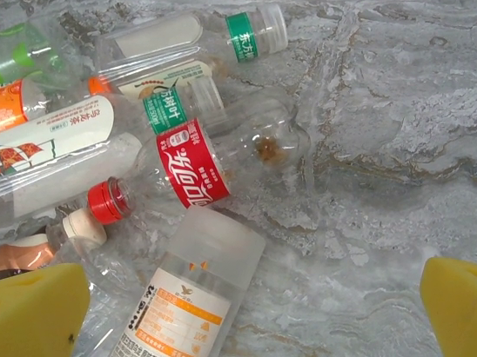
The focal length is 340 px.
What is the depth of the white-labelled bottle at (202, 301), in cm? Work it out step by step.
True size ≈ 5.3 cm
Opposite edges: (152, 278), (234, 317)
Apparent size = sqrt((234 - 152)^2 + (317 - 278)^2) = 91 px
Depth = focal length * true size / apparent size = 340 * 5.3 / 91 = 19.8 cm
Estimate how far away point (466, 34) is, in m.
0.30
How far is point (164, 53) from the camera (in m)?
0.28
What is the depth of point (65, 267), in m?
0.09
